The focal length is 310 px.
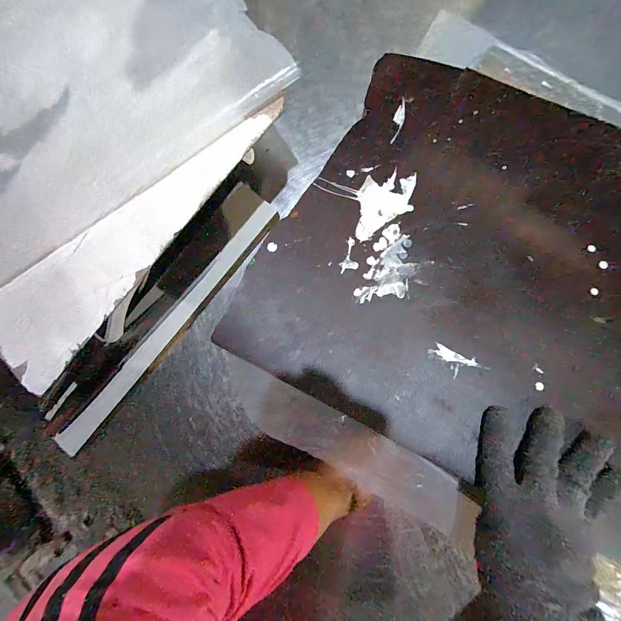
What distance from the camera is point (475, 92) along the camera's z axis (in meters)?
0.365

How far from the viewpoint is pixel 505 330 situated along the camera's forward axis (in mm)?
304

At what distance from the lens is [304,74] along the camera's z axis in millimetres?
450

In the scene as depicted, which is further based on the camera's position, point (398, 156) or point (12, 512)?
point (12, 512)

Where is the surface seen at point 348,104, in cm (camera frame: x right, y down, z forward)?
(5.7, -31.0, 47.0)

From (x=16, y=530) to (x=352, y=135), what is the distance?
631mm

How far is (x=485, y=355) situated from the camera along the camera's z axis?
0.977ft

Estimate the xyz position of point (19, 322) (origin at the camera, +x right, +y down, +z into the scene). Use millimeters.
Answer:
(-329, 13, 353)

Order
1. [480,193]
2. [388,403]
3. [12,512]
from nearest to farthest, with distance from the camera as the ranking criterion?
[388,403], [480,193], [12,512]

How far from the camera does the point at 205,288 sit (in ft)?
1.439

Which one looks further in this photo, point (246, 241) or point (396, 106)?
point (246, 241)

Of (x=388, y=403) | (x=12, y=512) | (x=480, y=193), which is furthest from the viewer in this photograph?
(x=12, y=512)

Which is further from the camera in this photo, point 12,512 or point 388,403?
point 12,512

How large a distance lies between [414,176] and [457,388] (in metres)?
0.230

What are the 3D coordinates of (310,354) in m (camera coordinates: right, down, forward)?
(0.000, 0.044, 0.317)

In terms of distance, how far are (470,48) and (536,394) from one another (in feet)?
1.342

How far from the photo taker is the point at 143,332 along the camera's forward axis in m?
0.437

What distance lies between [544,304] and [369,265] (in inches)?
6.89

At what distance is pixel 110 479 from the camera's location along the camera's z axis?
17.46 inches

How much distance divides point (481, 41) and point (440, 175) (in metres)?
0.197

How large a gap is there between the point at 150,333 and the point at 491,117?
50.9 centimetres

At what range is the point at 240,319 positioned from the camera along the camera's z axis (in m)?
0.321

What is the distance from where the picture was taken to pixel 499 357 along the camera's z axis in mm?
296
